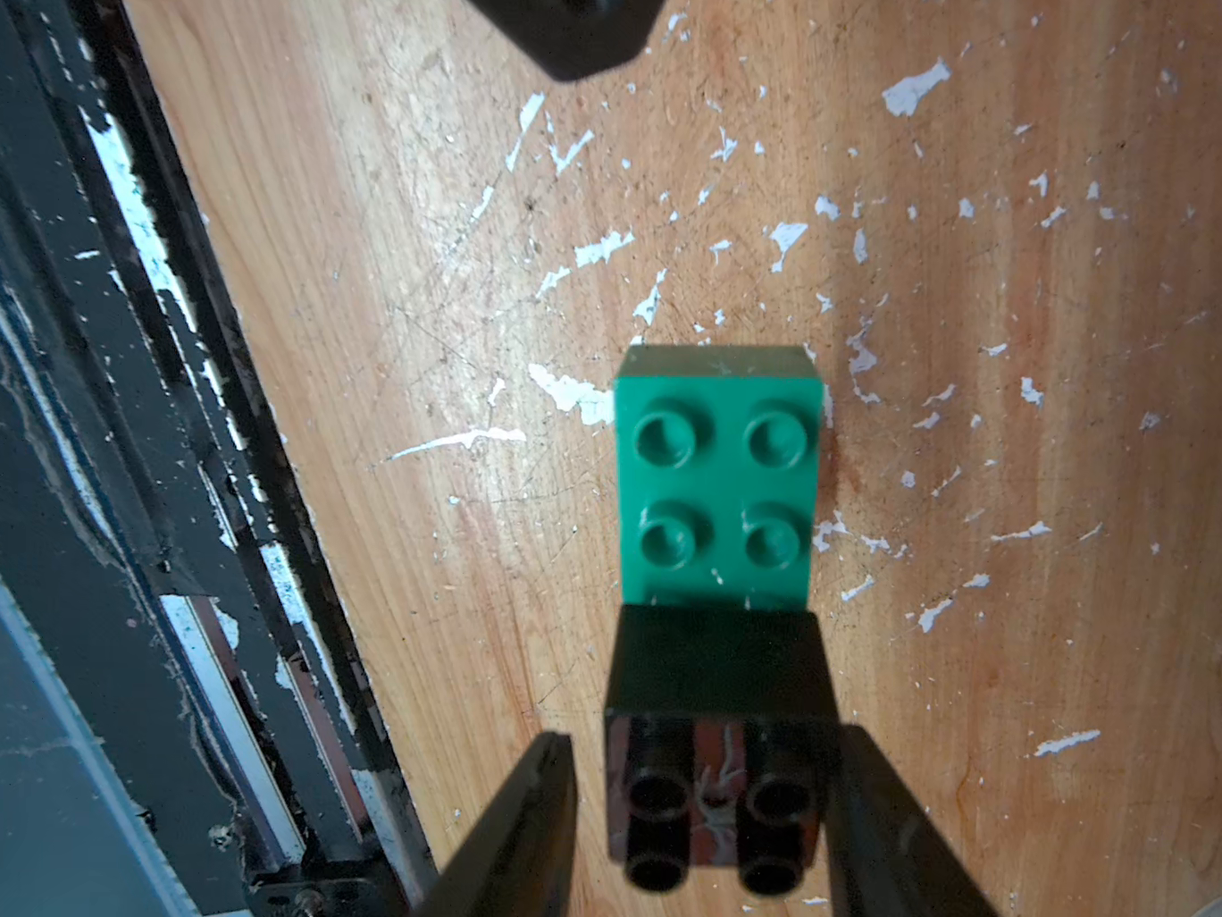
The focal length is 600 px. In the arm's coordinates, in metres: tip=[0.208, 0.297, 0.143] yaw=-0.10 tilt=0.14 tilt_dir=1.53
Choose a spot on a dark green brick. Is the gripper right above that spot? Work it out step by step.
Dark green brick: at (718, 483)
Where the gripper would land: (704, 762)
Error right in the picture ≈ 0.001 m
Error up in the picture ≈ 0.038 m
Picture right, in the arm's axes = (cos(yaw), sin(yaw)) = (cos(-0.10), sin(-0.10)) = (0.995, -0.100)
Picture up, in the arm's axes = (-sin(yaw), cos(yaw)) = (0.100, 0.995)
Move = error right × picture right + error up × picture up = 0.001 × (0.995, -0.100) + 0.038 × (0.100, 0.995) = (0.005, 0.038) m
Goal = tip + move = (0.208, 0.297) + (0.005, 0.038) = (0.213, 0.335) m
Distance to move = √(0.005² + 0.038²) = 0.038 m
Lined up (within 0.02 m)? 0.038 ≥ 0.02, so no
